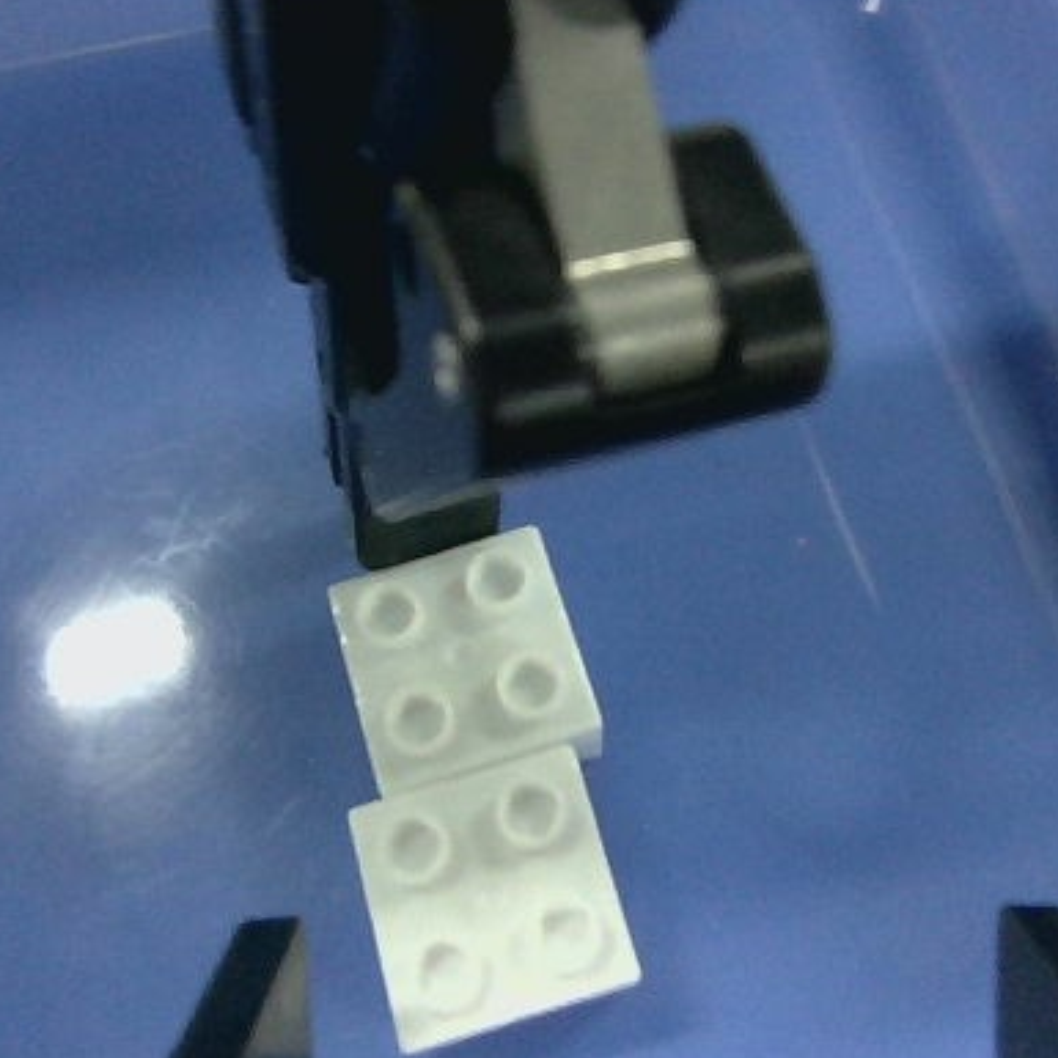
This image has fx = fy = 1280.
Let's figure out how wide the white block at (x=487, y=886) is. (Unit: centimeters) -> 3.1
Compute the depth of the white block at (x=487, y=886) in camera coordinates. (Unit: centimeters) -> 16.6
